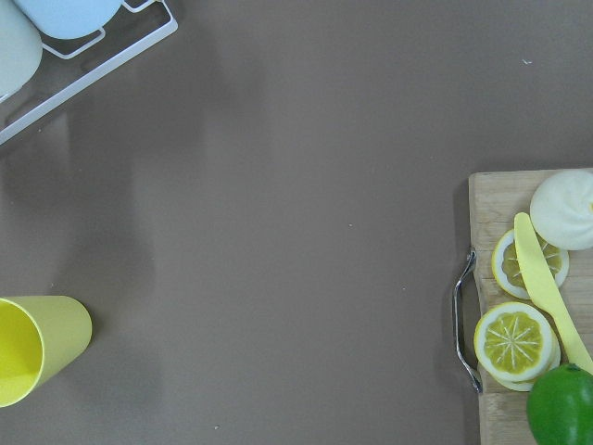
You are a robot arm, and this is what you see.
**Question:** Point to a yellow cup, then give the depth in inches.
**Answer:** (32,348), 14.4 in

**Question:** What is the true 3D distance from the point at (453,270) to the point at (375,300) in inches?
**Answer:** 2.7 in

